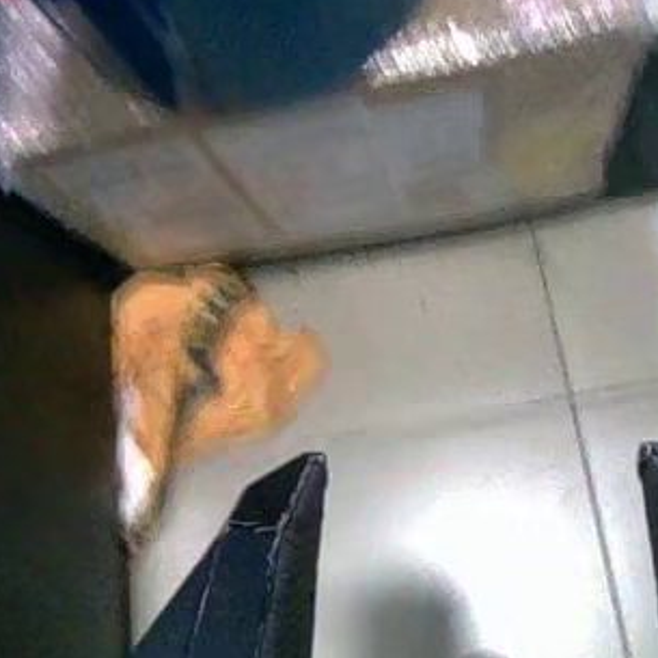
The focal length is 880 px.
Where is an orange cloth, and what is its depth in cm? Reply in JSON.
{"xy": [197, 372], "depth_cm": 69.9}
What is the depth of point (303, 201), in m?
0.62
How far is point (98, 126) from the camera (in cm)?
50.1
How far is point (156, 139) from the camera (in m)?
0.52
